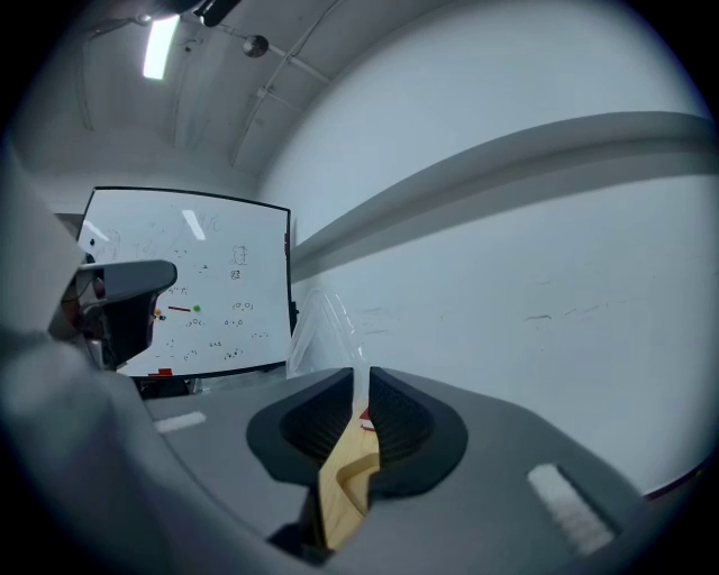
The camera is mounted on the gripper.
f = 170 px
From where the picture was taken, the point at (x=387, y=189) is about 52.8 cm away.
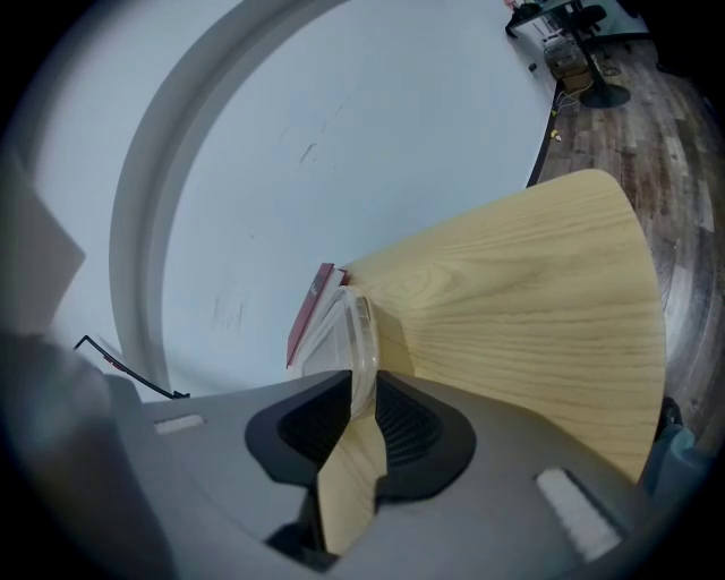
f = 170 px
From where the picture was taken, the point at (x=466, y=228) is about 14.6 cm away.
